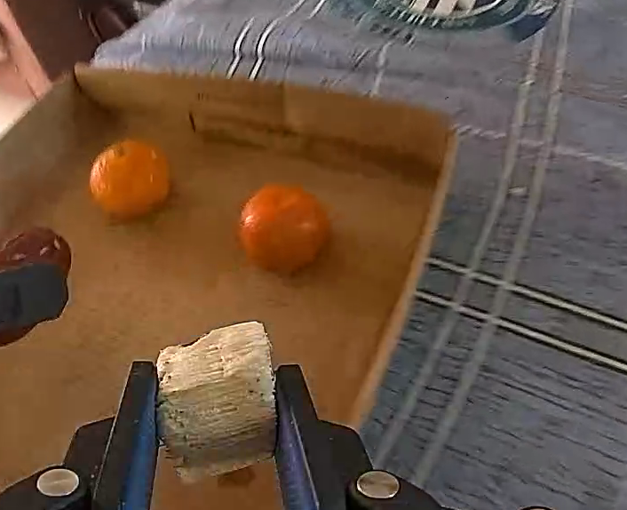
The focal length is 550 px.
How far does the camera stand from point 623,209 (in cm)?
20.4

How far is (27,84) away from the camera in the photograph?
59.34 inches

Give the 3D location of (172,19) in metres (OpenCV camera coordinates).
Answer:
(-0.089, -0.157, 0.330)

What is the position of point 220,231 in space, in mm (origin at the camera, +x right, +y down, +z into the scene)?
(-38, -10, 224)

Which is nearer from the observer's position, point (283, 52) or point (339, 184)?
point (339, 184)

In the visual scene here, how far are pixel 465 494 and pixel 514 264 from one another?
89mm

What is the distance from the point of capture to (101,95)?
0.27 meters

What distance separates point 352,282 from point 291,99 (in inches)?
3.22

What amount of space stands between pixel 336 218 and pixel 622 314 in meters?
0.12

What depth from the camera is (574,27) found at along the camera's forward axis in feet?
0.92

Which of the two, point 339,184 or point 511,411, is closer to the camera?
point 511,411

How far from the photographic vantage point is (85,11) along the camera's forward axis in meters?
1.31

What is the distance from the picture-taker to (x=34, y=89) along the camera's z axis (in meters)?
1.51

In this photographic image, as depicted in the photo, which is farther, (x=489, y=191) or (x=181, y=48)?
(x=181, y=48)

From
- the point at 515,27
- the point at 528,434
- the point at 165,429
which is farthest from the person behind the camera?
the point at 515,27

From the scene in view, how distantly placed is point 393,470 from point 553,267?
98mm

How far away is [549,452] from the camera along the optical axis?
0.528ft

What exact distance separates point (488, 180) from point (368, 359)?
0.321 ft

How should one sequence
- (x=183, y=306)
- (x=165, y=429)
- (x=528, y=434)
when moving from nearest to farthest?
(x=165, y=429) < (x=528, y=434) < (x=183, y=306)

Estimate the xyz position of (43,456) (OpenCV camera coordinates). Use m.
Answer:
(-0.094, 0.074, 0.170)

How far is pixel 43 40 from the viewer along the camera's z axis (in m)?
1.29

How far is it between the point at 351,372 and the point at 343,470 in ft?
0.32

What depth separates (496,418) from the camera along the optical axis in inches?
6.73
